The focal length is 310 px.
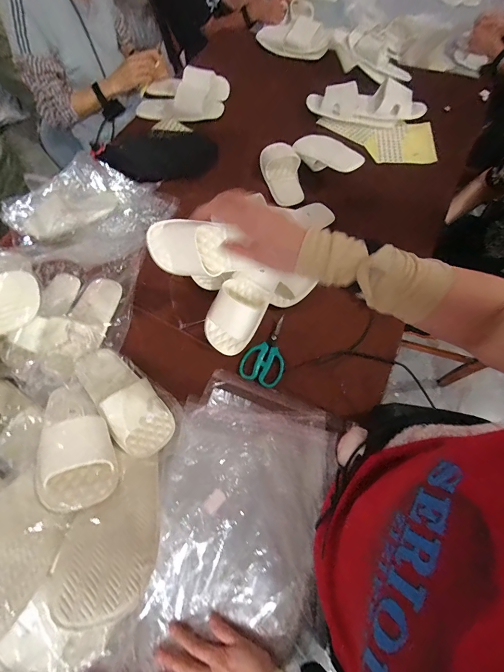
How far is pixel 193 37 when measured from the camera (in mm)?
1565

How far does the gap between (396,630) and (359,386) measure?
1.369ft

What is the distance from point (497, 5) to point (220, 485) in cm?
236.3

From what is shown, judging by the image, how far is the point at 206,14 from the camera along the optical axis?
4.788 ft

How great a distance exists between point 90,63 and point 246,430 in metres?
1.182

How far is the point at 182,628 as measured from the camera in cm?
45.9

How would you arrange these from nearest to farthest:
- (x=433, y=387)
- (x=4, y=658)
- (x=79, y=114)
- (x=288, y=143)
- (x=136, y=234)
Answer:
(x=4, y=658), (x=136, y=234), (x=288, y=143), (x=79, y=114), (x=433, y=387)

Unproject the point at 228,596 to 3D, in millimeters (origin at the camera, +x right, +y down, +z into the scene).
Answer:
(-36, 395, 473)

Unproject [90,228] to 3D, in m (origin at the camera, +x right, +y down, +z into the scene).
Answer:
(-0.393, -0.262, 0.761)

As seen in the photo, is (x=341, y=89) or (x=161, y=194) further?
(x=341, y=89)

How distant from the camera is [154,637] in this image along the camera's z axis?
45.4cm

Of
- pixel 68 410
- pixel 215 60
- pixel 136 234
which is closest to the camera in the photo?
pixel 68 410

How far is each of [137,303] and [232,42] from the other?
111.1 cm

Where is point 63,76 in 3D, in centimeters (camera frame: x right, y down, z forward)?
(-55.5, -76.4, 91.9)

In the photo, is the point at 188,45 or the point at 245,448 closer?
the point at 245,448

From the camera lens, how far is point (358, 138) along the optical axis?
0.926m

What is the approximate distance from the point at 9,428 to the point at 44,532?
0.692 feet

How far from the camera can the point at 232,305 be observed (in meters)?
0.599

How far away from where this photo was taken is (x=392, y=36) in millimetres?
1186

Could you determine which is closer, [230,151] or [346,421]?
[346,421]

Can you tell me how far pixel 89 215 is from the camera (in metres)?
0.774

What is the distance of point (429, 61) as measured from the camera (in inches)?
44.52

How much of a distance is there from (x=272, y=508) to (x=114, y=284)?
1.853 ft
